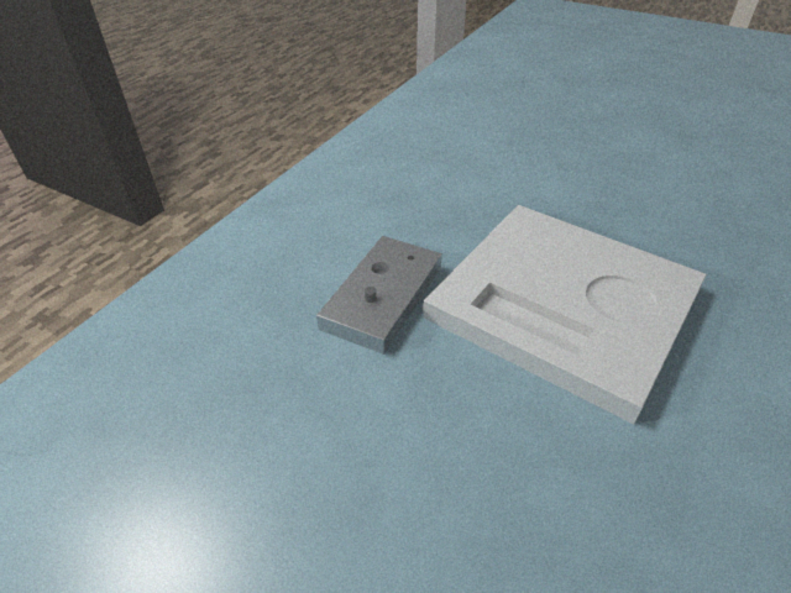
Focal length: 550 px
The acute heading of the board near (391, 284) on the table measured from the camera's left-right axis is 64°.
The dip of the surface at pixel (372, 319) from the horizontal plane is 0°.
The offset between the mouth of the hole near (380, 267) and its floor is 7 mm.
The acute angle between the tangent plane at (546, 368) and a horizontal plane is 89°.
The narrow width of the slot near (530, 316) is 27 mm.
